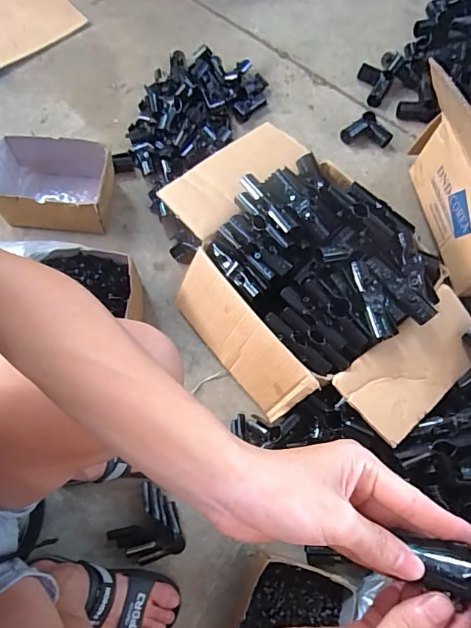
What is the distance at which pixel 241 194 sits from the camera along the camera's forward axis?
749 millimetres

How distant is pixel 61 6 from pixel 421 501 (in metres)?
1.366

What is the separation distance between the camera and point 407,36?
1.146 meters

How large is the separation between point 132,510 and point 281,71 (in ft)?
3.333

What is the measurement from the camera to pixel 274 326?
0.696m

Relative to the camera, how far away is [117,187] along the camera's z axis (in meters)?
0.943

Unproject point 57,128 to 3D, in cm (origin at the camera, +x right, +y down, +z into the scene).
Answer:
(-40.1, -40.7, 100.9)

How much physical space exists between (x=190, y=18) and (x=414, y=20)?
0.546 meters

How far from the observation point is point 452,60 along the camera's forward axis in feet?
3.326

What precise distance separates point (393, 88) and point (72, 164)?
0.729 meters

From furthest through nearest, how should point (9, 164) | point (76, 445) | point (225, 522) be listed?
point (9, 164) > point (76, 445) > point (225, 522)

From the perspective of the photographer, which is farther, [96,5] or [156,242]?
[96,5]

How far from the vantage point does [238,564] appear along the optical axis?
26.24 inches

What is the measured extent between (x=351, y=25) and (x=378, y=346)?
87.2 cm

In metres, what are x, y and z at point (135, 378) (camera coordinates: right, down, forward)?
(-0.065, 0.043, 0.275)

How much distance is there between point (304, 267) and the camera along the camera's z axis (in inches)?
28.04

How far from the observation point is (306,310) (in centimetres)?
69.1

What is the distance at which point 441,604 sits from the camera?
0.233m

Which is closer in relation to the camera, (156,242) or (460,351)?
(460,351)

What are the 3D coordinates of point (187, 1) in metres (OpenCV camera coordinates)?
(-0.123, -0.768, 1.178)

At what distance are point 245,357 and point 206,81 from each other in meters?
0.645

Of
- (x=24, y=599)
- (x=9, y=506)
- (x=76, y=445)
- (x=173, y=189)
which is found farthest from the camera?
(x=173, y=189)

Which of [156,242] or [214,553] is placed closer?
[214,553]
